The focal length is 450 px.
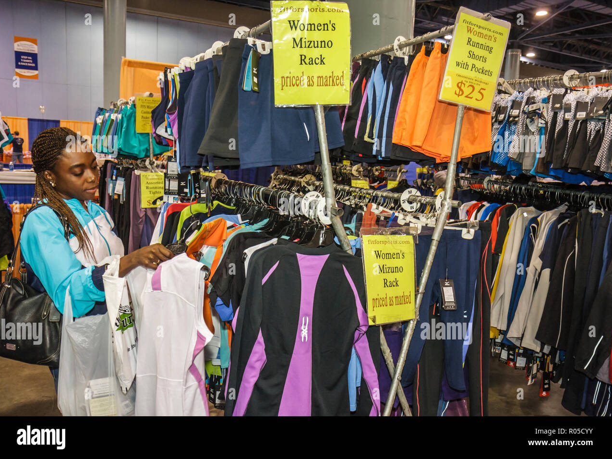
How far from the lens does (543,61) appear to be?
1663 centimetres

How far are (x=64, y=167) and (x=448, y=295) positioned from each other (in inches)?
73.1

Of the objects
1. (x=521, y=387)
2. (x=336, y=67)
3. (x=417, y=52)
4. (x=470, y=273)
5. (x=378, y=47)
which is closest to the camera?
(x=336, y=67)

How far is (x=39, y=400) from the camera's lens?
11.5ft

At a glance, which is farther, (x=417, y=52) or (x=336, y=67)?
(x=417, y=52)

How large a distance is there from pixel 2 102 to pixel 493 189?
35.5ft

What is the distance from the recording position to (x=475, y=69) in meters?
1.95

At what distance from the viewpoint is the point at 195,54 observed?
38.2 feet

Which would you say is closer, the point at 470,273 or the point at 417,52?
the point at 470,273

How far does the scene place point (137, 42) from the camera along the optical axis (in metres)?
11.2

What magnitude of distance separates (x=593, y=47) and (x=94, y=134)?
50.2 feet

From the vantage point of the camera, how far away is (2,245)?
13.8ft

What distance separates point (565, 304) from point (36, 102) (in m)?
11.6

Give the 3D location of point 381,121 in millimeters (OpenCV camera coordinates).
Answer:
(444, -630, 2636)

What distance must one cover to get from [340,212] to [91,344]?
3.92 feet

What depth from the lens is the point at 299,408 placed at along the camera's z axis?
182 centimetres

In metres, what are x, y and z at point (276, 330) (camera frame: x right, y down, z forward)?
(-0.12, 0.40, 1.78)

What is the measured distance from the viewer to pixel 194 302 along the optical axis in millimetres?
1808

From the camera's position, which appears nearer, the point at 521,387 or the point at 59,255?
the point at 59,255

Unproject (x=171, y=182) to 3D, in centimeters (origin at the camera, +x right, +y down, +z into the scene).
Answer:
(-95, -33, 319)

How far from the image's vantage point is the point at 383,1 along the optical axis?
315cm

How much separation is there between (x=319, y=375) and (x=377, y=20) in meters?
2.49

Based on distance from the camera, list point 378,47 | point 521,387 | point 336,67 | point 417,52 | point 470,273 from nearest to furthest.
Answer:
1. point 336,67
2. point 470,273
3. point 417,52
4. point 378,47
5. point 521,387
